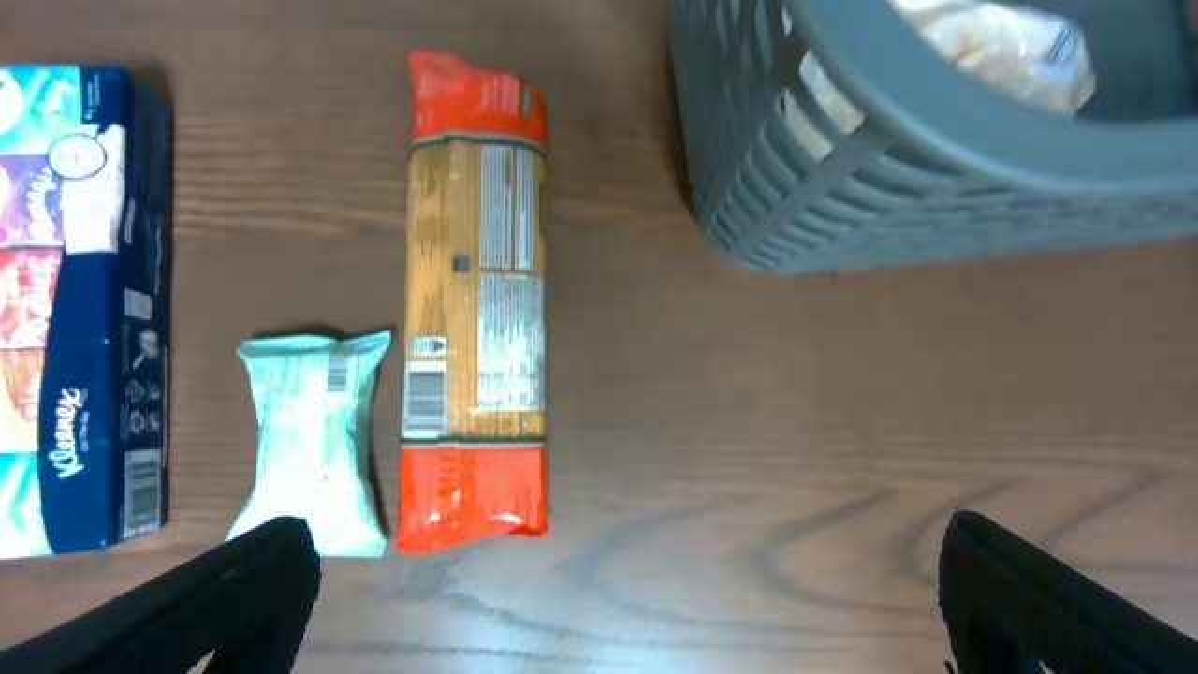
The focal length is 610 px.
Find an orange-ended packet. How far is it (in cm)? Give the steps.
Pixel: (472, 450)
Opposite edges: (472, 68), (472, 542)
Size in pixels = 542 - 68 = 474 px
Actual size ≈ 28.0 cm
Distance = focal length · actual size / size in pixels = 610 · 28.0 / 474 = 36.0 cm
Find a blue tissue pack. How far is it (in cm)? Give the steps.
Pixel: (85, 122)
Opposite edges: (86, 66), (86, 549)
Size in pixels = 549 - 66 = 483 px
Actual size ≈ 26.0 cm
Distance = focal length · actual size / size in pixels = 610 · 26.0 / 483 = 32.8 cm
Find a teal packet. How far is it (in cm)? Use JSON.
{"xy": [313, 371], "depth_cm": 34.0}
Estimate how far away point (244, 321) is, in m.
0.373
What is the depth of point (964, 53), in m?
0.343
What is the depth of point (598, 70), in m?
0.415
